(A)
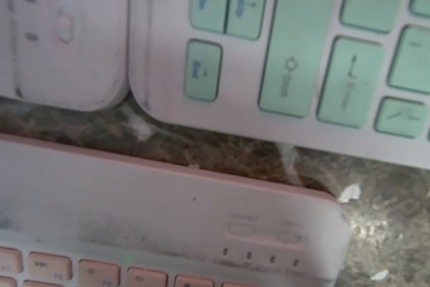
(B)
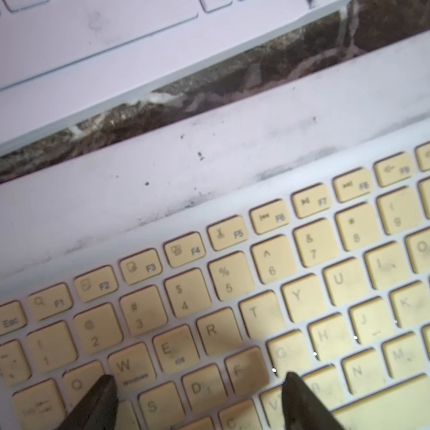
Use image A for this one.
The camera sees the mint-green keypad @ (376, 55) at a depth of 69 mm.
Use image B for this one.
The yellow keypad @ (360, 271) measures 14 mm across.
